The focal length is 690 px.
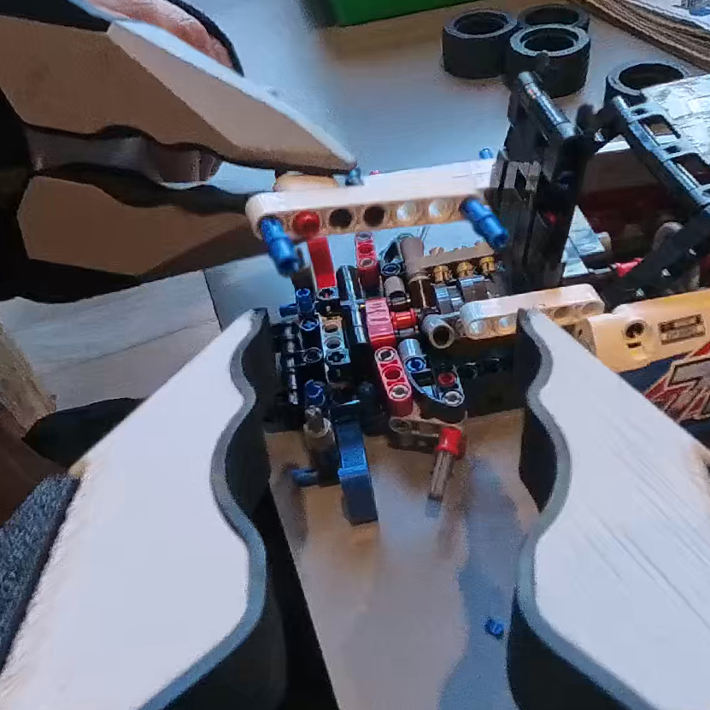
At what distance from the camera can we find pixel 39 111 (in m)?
0.18

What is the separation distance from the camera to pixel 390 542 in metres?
0.20

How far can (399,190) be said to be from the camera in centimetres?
15.7

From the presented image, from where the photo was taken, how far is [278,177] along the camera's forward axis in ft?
0.53
